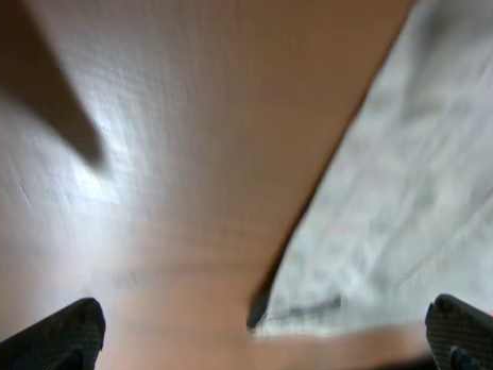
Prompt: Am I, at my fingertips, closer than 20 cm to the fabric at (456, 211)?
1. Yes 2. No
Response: 1.

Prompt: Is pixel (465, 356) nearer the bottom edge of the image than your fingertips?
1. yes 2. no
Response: 1.

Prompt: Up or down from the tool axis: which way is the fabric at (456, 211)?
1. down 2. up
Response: 1.

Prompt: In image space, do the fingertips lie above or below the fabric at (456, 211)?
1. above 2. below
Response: 2.

